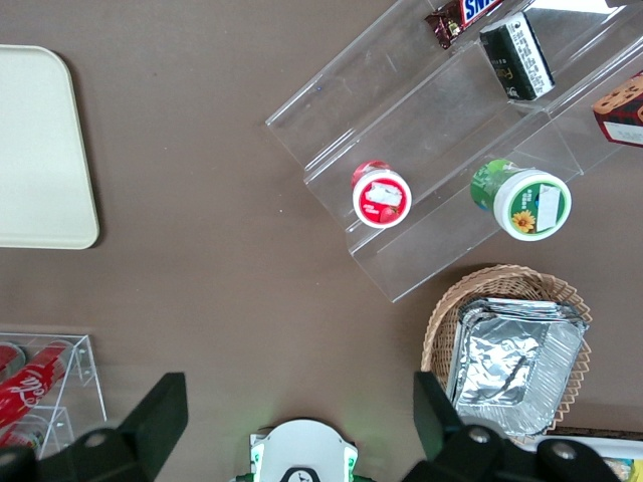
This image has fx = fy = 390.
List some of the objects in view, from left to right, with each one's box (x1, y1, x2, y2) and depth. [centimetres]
- red and white cup: [0, 340, 73, 428], 51.4 cm
- white tray: [0, 45, 98, 249], 54.2 cm
- clear acrylic shelf: [0, 333, 106, 458], 67.3 cm
- red and white cup: [0, 342, 26, 383], 59.8 cm
- red and white cup: [0, 415, 49, 450], 62.5 cm
- clear acrylic shelf: [266, 0, 643, 301], 49.0 cm
- clear plastic bin: [266, 0, 528, 170], 47.5 cm
- red and white cup: [352, 160, 412, 229], 36.3 cm
- brown wicker basket: [421, 265, 592, 430], 53.6 cm
- foil-wrapped package: [447, 298, 587, 436], 55.6 cm
- chocolate bar: [480, 13, 555, 100], 34.1 cm
- cookie box: [593, 71, 643, 147], 31.8 cm

